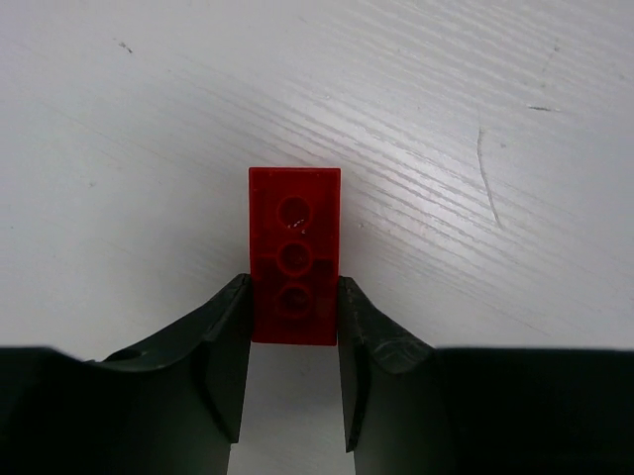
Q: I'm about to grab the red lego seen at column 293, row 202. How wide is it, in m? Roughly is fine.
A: It measures about 0.03 metres.
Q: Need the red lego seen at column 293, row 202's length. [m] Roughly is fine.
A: Roughly 0.06 metres.
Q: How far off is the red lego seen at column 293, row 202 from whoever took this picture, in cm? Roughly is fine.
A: Estimated at 13 centimetres.
